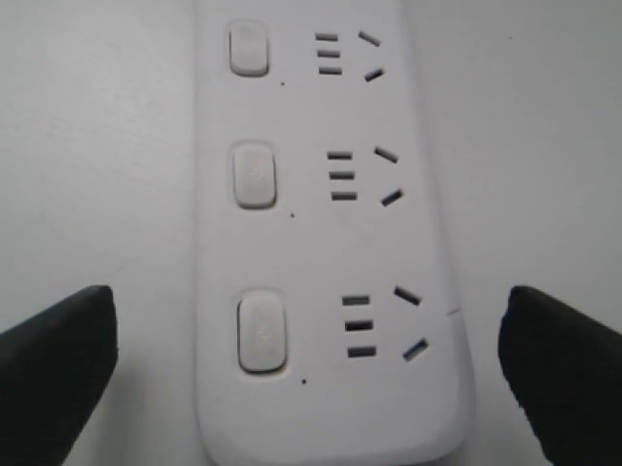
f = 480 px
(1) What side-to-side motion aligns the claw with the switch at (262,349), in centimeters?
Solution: left by 1.3
